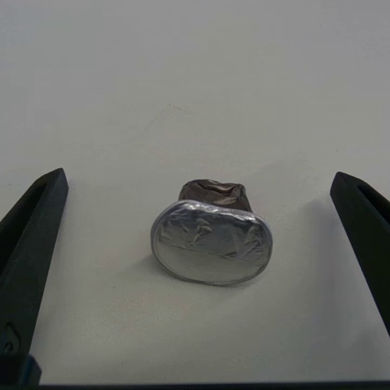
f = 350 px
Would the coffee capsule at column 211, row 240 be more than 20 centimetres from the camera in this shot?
nope
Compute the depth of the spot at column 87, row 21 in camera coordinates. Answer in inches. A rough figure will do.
The spot at column 87, row 21 sits about 7 inches away.
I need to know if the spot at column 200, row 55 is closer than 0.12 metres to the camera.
nope
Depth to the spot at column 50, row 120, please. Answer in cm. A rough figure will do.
The spot at column 50, row 120 sits about 14 centimetres away.
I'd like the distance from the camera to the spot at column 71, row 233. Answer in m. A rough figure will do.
It's roughly 0.12 metres from the lens.
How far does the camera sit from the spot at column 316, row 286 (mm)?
Its depth is about 123 millimetres.
